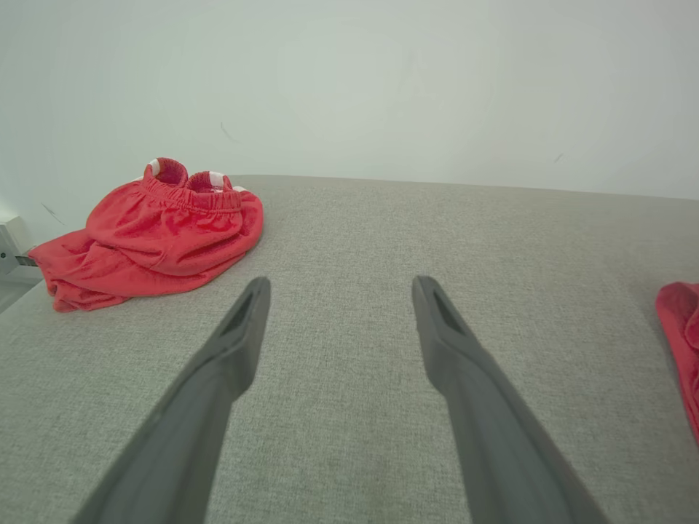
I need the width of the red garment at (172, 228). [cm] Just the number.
17.0

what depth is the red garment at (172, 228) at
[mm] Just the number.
281

